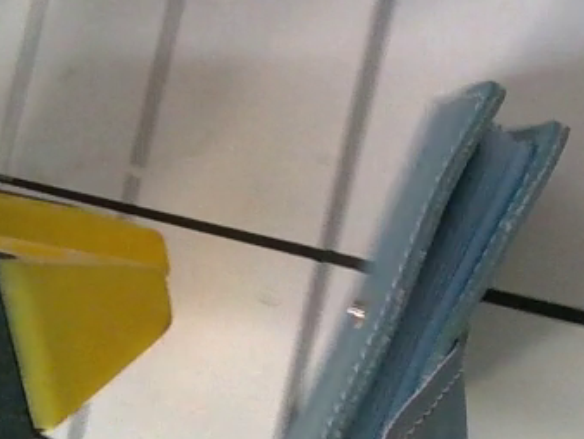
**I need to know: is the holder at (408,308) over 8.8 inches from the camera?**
no

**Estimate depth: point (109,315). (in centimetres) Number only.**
14.2

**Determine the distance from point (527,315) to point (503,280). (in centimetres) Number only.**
1.1

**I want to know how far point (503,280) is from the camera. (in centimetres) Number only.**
17.4

